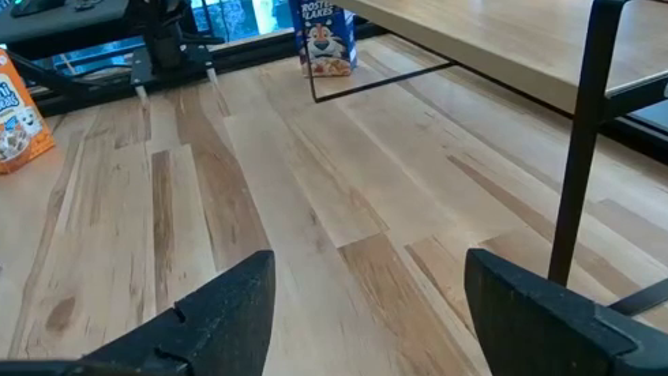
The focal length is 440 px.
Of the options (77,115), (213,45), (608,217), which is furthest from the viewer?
(213,45)

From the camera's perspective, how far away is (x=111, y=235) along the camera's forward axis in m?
0.382

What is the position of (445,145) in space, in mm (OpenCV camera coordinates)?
(108, -42, 432)

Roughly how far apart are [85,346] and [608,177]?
407 mm

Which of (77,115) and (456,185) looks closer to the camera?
(456,185)

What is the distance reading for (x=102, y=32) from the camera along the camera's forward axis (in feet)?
3.096

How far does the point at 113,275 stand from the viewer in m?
0.335

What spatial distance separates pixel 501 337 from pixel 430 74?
541mm

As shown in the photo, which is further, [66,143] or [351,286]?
[66,143]

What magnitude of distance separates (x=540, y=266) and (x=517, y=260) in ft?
0.047

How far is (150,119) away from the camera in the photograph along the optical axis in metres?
0.586

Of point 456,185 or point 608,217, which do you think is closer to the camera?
point 608,217

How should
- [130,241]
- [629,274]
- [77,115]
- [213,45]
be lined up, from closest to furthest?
[629,274] → [130,241] → [77,115] → [213,45]

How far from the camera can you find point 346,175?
0.411m

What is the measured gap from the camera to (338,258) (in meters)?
0.320

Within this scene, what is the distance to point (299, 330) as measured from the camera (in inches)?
10.68

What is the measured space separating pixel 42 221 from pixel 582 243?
18.05 inches

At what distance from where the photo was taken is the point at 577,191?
17.9cm

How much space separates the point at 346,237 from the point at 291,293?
2.54 inches

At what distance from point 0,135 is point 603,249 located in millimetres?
598

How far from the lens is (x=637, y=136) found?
392mm

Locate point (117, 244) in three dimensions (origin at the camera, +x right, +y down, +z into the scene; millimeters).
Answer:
(-180, 47, 367)

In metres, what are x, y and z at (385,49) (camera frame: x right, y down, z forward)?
(0.080, -0.216, 0.692)
